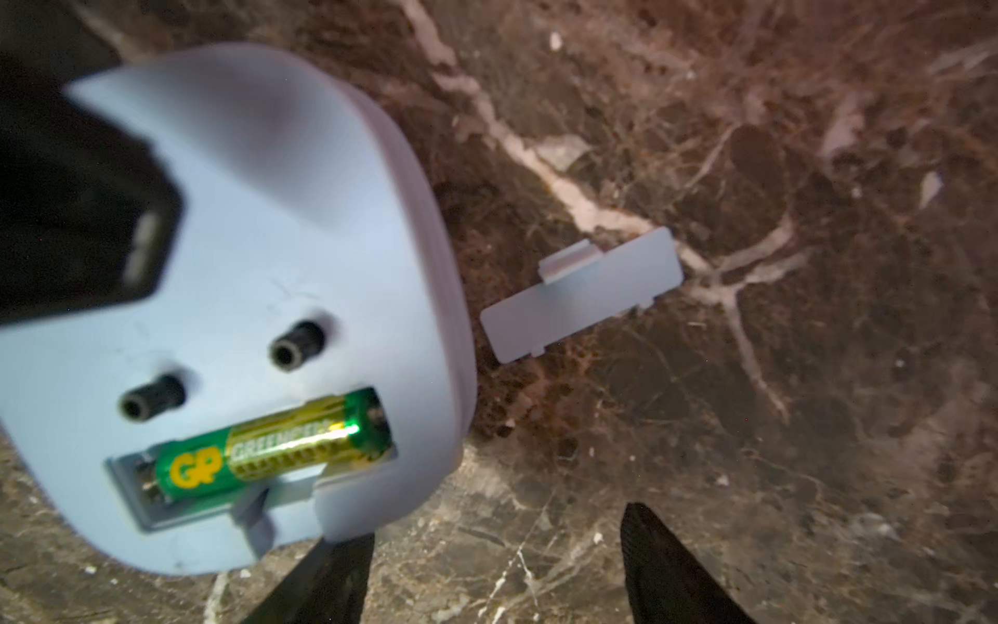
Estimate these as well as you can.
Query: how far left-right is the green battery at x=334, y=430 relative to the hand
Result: 3.1 cm left
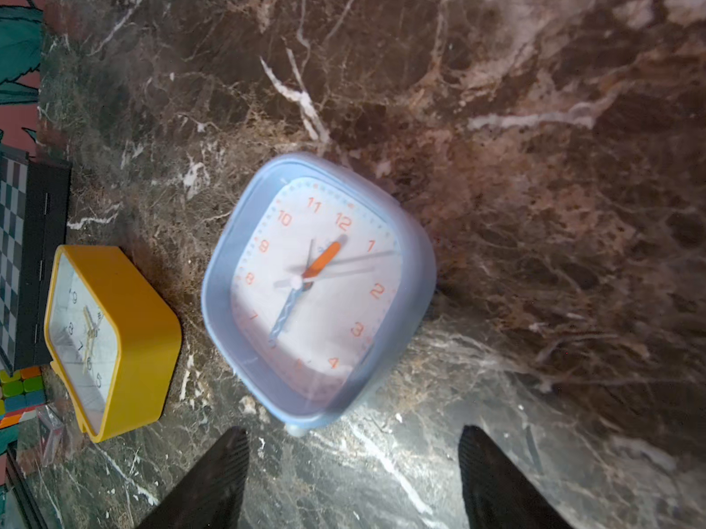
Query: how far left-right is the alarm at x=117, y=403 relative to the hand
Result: 16.8 cm left
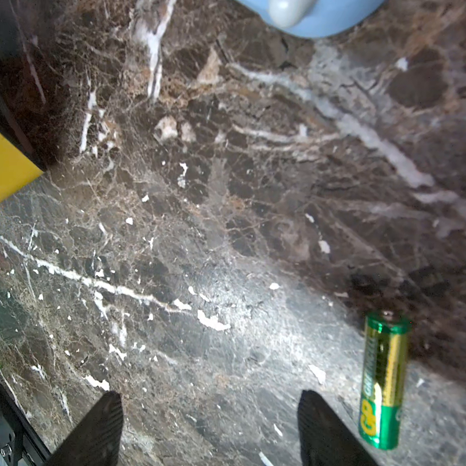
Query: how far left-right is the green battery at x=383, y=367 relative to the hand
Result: 6.3 cm right
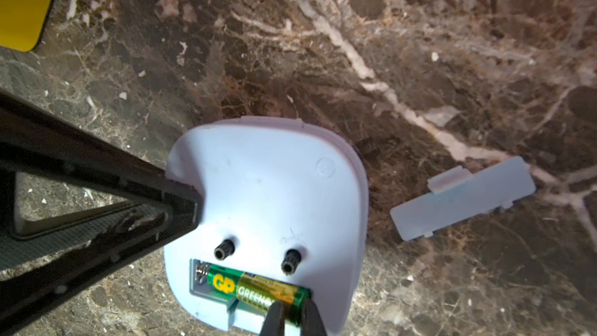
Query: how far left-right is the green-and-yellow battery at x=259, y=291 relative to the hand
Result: 1.3 cm left
